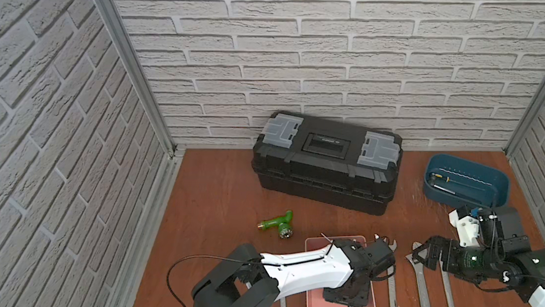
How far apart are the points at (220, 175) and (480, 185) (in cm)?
83.5
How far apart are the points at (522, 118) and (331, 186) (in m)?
0.68
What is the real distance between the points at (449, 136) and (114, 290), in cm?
112.8
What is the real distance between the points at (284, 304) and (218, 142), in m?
0.64
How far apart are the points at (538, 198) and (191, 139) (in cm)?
115.7
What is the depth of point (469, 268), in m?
0.67
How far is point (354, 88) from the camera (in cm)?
108.9
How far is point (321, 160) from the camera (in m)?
0.97
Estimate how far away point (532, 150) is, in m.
1.16
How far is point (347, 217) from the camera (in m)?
1.06
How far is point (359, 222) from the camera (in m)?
1.05
